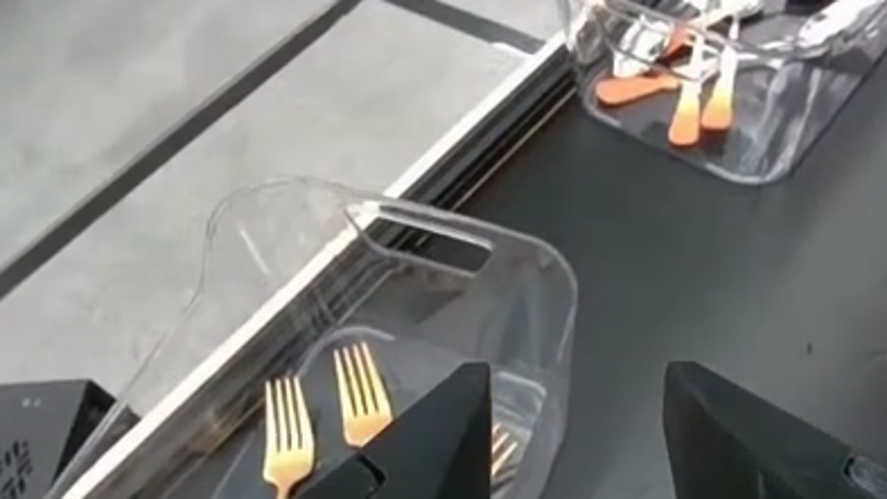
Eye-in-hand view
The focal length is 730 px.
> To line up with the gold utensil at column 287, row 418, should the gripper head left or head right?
left
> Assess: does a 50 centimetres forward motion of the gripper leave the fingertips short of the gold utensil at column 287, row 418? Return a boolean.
false
